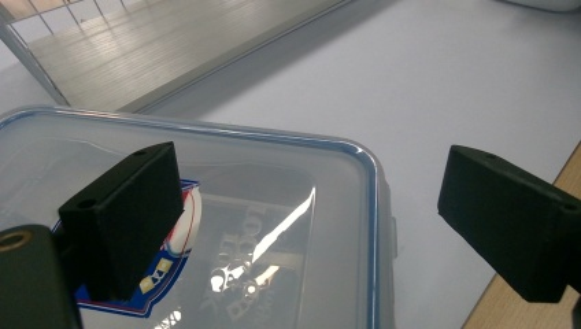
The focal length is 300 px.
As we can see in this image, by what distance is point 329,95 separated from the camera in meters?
0.26

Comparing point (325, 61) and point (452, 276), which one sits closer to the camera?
point (452, 276)

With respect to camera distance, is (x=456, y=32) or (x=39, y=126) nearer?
(x=39, y=126)

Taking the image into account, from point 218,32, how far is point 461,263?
0.28 metres

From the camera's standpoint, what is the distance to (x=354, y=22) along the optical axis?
1.069ft

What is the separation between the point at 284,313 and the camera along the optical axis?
0.16 m

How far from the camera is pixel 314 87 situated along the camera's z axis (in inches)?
10.38

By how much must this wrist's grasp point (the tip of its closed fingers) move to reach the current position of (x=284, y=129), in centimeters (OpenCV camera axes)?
(-1.5, -3.0, 12.2)

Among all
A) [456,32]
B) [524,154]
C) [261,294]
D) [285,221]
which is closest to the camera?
[261,294]

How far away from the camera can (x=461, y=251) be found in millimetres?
175

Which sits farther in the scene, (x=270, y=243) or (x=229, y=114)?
(x=229, y=114)

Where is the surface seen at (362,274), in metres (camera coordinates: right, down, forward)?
(0.041, 0.062, 0.168)

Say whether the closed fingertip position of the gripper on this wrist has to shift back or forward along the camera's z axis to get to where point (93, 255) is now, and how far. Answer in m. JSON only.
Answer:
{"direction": "back", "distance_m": 0.048}

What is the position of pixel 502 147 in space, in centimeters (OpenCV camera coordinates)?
(15.9, -1.3, 22.1)

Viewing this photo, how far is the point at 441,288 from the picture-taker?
6.41 inches

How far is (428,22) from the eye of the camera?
0.33 meters

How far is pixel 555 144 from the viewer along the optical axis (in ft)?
0.73

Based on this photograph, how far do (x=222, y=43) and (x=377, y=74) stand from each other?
0.485 ft

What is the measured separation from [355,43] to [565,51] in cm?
20.5

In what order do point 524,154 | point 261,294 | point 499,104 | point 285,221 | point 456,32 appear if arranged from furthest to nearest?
point 456,32, point 499,104, point 524,154, point 285,221, point 261,294

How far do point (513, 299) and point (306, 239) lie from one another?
0.12m

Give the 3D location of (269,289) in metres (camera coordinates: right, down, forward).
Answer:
(-0.012, 0.069, 0.163)

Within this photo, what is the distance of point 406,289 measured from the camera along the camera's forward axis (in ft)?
0.53

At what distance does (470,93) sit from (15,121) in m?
0.37

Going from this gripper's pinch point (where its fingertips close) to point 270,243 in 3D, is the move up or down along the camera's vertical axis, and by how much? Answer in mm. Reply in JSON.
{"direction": "down", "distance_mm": 45}

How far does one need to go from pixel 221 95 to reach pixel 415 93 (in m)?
0.17

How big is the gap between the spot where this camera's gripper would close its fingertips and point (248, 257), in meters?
0.09
